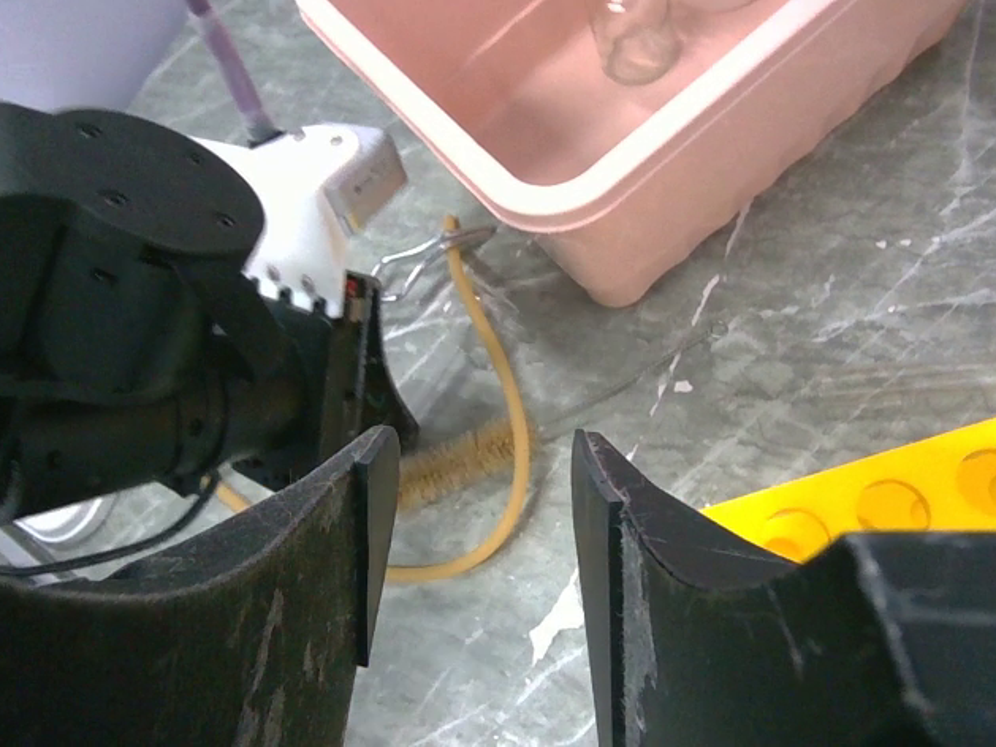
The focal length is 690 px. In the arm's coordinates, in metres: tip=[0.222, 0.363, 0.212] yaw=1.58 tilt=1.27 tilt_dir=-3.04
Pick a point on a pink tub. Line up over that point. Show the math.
Pink tub: pixel (616, 168)
Going straight down, the gripper lands at: (628, 555)
Error right in the image ≈ 0.026 m
Error up in the image ≈ 0.114 m
Image right, in the arm's axes = (cos(yaw), sin(yaw)) = (cos(1.58), sin(1.58)) = (-0.009, 1.000)
Image up, in the arm's axes = (-sin(yaw), cos(yaw)) = (-1.000, -0.009)
Move = error right · image right + error up · image up = 0.026 · (-0.009, 1.000) + 0.114 · (-1.000, -0.009) = (-0.114, 0.025) m
New position = tip + move = (0.222, 0.363) + (-0.114, 0.025) = (0.108, 0.388) m
Length of the move = √((-0.114)² + 0.025²) = 0.117 m
Lined up before moving (within 0.02 m)? 0.117 ≥ 0.02, so no
